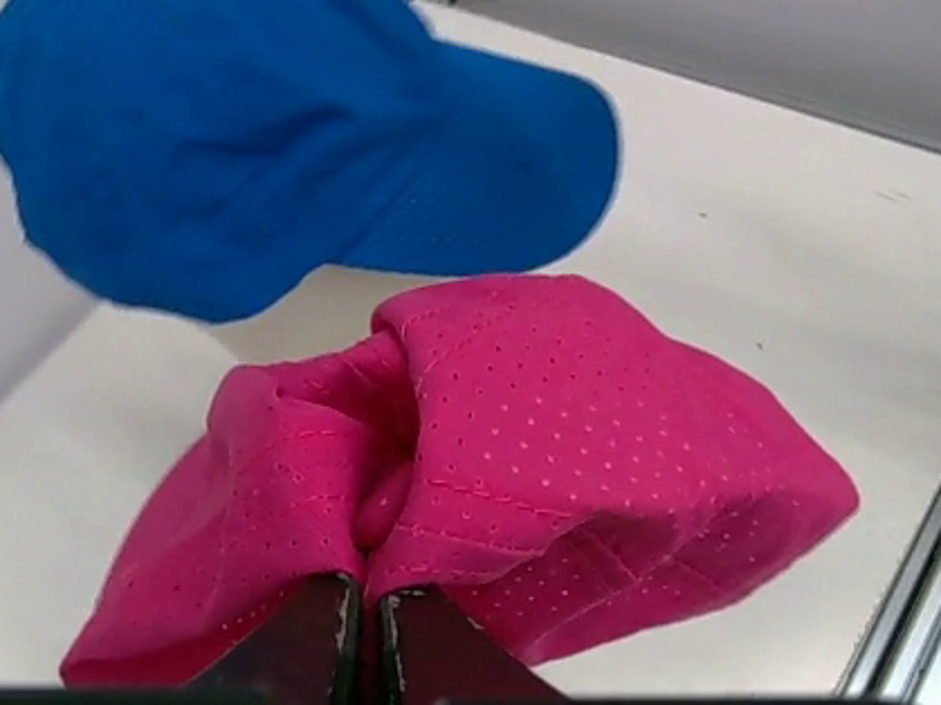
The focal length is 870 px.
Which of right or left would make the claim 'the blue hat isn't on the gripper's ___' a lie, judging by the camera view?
left
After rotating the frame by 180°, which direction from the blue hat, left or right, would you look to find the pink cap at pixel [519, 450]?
left
